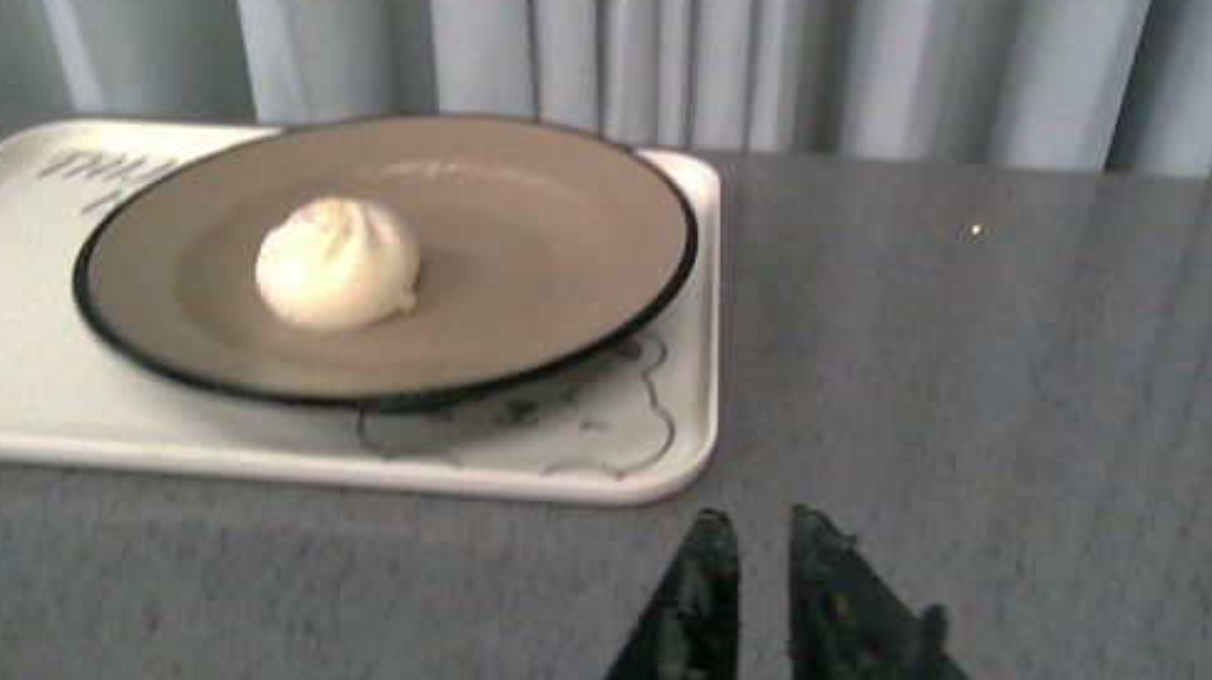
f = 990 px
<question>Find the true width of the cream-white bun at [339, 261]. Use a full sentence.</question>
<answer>The cream-white bun at [339, 261] is roughly 0.058 meters across.</answer>
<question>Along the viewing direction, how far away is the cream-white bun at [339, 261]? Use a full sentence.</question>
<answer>The range from the camera to the cream-white bun at [339, 261] is 0.357 meters.</answer>
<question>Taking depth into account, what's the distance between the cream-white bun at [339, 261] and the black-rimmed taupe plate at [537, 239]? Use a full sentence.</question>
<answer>From the cream-white bun at [339, 261] to the black-rimmed taupe plate at [537, 239] it is 0.102 meters.</answer>
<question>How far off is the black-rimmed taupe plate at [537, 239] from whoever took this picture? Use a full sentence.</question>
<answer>The distance between the lens and the black-rimmed taupe plate at [537, 239] is 0.437 meters.</answer>
